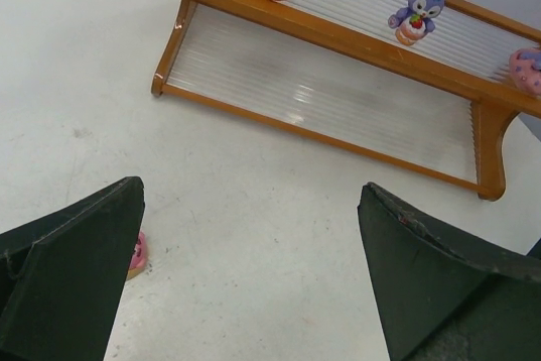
In the camera image, does the blue-purple toy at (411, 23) fail to be on the gripper's left?
Yes

Which vertical rule-of-thirds line is the blue-purple toy nearer to: left or right?
Right

